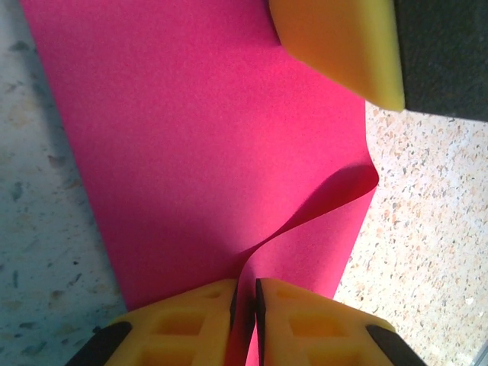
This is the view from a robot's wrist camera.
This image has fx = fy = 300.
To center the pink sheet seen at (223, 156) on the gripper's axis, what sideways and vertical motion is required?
Left 0.7 cm; up 4.2 cm
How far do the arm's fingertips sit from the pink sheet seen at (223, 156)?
Around 4.4 cm
